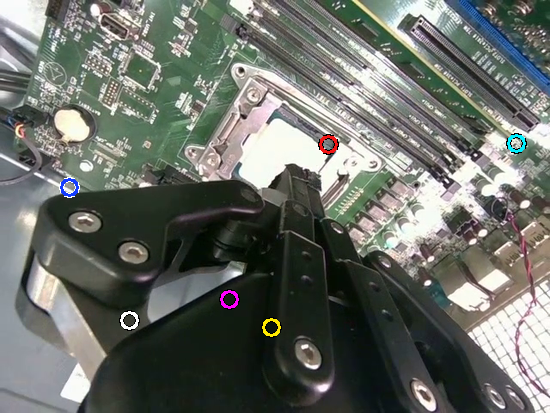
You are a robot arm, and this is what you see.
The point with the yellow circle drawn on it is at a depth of 2.7 inches.
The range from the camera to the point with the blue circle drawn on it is 8.5 inches.
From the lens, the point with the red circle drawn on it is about 7.7 inches away.
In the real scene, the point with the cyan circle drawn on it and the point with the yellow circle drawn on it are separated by 7.9 inches, point to point.
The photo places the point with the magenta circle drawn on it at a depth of 3.0 inches.
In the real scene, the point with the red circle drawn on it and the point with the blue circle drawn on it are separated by 6.5 inches, point to point.
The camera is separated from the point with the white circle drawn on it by 2.7 inches.
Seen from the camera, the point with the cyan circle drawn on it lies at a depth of 7.7 inches.
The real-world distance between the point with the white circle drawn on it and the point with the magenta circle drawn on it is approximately 0.8 inches.
